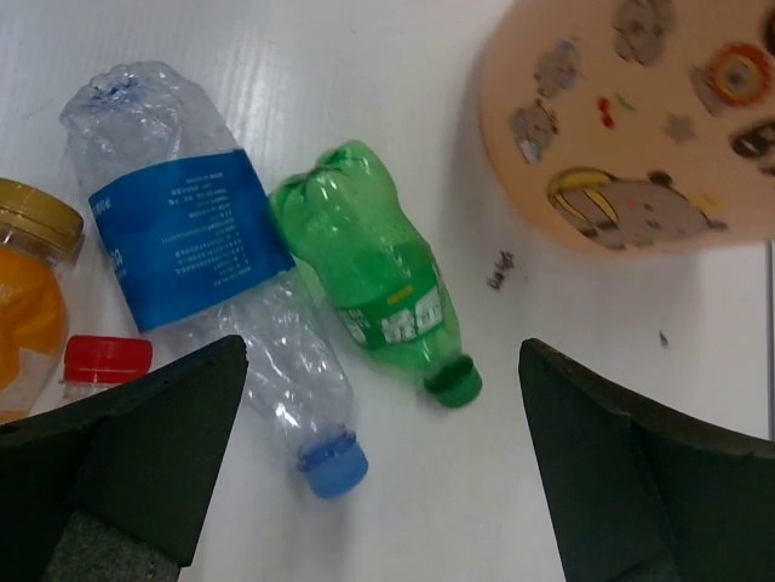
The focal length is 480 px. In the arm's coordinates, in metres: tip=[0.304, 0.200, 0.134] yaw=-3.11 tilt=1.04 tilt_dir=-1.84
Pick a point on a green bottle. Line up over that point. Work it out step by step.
Green bottle: pixel (369, 285)
Going straight down, the gripper lands at: (295, 342)
Gap right in the picture ≈ 0.026 m
Gap up in the picture ≈ 0.027 m
Picture right, in the arm's axes = (cos(yaw), sin(yaw)) = (cos(-3.11), sin(-3.11)) = (-1.000, -0.032)
Picture up, in the arm's axes = (-sin(yaw), cos(yaw)) = (0.032, -1.000)
Move = gap right · picture right + gap up · picture up = 0.026 · (-1.000, -0.032) + 0.027 · (0.032, -1.000) = (-0.025, -0.028) m
Goal = tip + move = (0.304, 0.200) + (-0.025, -0.028) = (0.279, 0.172) m
Distance to move = √((-0.025)² + (-0.028)²) = 0.038 m
Already lined up (within 0.02 m)? 0.038 ≥ 0.02, so no
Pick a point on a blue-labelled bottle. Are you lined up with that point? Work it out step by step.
Blue-labelled bottle: pixel (181, 229)
Going straight down, the gripper lands at: (295, 342)
Gap right in the picture ≈ -0.057 m
Gap up in the picture ≈ 0.048 m
Picture right, in the arm's axes = (cos(yaw), sin(yaw)) = (cos(-3.11), sin(-3.11)) = (-1.000, -0.032)
Picture up, in the arm's axes = (-sin(yaw), cos(yaw)) = (0.032, -1.000)
Move = gap right · picture right + gap up · picture up = -0.057 · (-1.000, -0.032) + 0.048 · (0.032, -1.000) = (0.059, -0.046) m
Goal = tip + move = (0.304, 0.200) + (0.059, -0.046) = (0.363, 0.154) m
Distance to move = √(0.059² + (-0.046)²) = 0.075 m
Lined up (within 0.02 m)? 0.075 ≥ 0.02, so no
